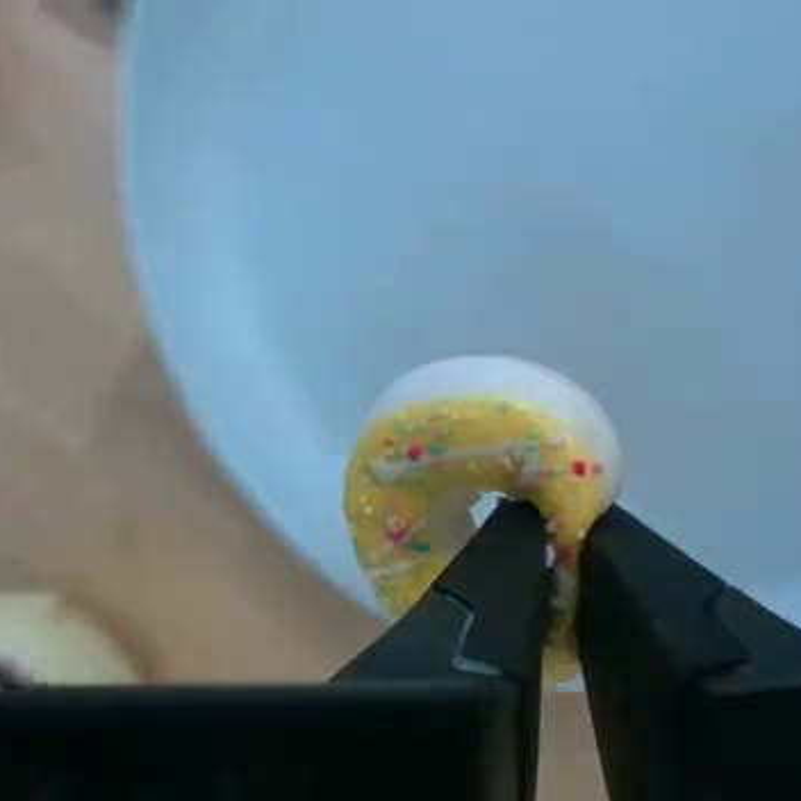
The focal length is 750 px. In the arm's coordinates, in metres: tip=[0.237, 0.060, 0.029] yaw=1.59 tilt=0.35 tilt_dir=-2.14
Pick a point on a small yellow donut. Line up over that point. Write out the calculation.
Small yellow donut: pixel (476, 490)
Spot straight below the gripper: (615, 465)
Gap right in the image ≈ -0.010 m
Gap up in the image ≈ 0.009 m (measured parallel to the ground, though from here the point appears below the landing spot)
Image right, in the arm's axes = (cos(yaw), sin(yaw)) = (cos(1.59), sin(1.59)) = (-0.019, 1.000)
Image up, in the arm's axes = (-sin(yaw), cos(yaw)) = (-1.000, -0.019)
Move = gap right * image right + gap up * image up = -0.010 * (-0.019, 1.000) + 0.009 * (-1.000, -0.019) = (-0.009, -0.010) m
Target = tip + move = (0.237, 0.060) + (-0.009, -0.010) = (0.228, 0.050) m
Length of the move = sqrt((-0.009)^2 + (-0.010)^2) = 0.013 m
Lined up to begin with (within 0.02 m)? 0.013 < 0.02, so yes
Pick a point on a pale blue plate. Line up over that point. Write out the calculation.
Pale blue plate: pixel (731, 274)
Spot straight below the gripper: (615, 465)
Gap right in the image ≈ 0.021 m
Gap up in the image ≈ 0.039 m
Image right, in the arm's axes = (cos(yaw), sin(yaw)) = (cos(1.59), sin(1.59)) = (-0.019, 1.000)
Image up, in the arm's axes = (-sin(yaw), cos(yaw)) = (-1.000, -0.019)
Move = gap right * image right + gap up * image up = 0.021 * (-0.019, 1.000) + 0.039 * (-1.000, -0.019) = (-0.039, 0.020) m
Target = tip + move = (0.237, 0.060) + (-0.039, 0.020) = (0.198, 0.080) m
Length of the move = sqrt((-0.039)^2 + 0.020^2) = 0.044 m
Lined up to begin with (within 0.02 m)? 0.044 >= 0.02, so no
